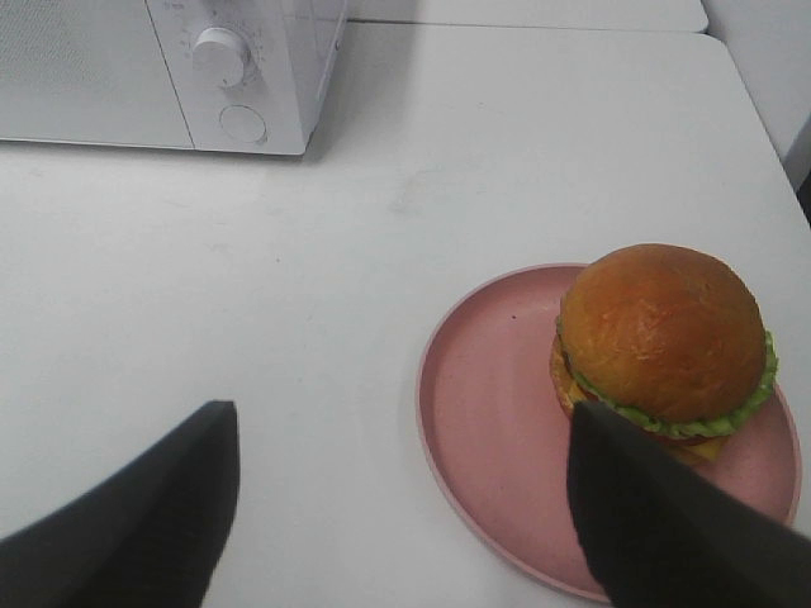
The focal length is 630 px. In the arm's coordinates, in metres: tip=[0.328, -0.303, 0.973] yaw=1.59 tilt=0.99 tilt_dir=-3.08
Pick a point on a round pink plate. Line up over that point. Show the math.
Round pink plate: at (494, 419)
Spot straight below the gripper: below the image
Offset right in the image: about 0.042 m
Offset up in the image: about 0.107 m
Image right, in the arm's axes = (cos(yaw), sin(yaw)) = (cos(1.59), sin(1.59)) = (-0.019, 1.000)
Image up, in the arm's axes = (-sin(yaw), cos(yaw)) = (-1.000, -0.019)
Move = offset right * image right + offset up * image up = 0.042 * (-0.019, 1.000) + 0.107 * (-1.000, -0.019) = (-0.108, 0.040) m
New position = tip + move = (0.328, -0.303) + (-0.108, 0.040) = (0.220, -0.263) m
Length of the move = sqrt((-0.108)^2 + 0.040^2) = 0.115 m
Lined up to begin with (within 0.02 m)? 0.115 >= 0.02, so no
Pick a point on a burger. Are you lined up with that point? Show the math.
Burger: at (662, 335)
Spot straight below the gripper: below the image
Offset right in the image: about 0.107 m
Offset up in the image: about 0.098 m
Image right, in the arm's axes = (cos(yaw), sin(yaw)) = (cos(1.59), sin(1.59)) = (-0.019, 1.000)
Image up, in the arm's axes = (-sin(yaw), cos(yaw)) = (-1.000, -0.019)
Move = offset right * image right + offset up * image up = 0.107 * (-0.019, 1.000) + 0.098 * (-1.000, -0.019) = (-0.100, 0.105) m
New position = tip + move = (0.328, -0.303) + (-0.100, 0.105) = (0.228, -0.198) m
Length of the move = sqrt((-0.100)^2 + 0.105^2) = 0.145 m
Lined up (within 0.02 m)? 0.145 >= 0.02, so no
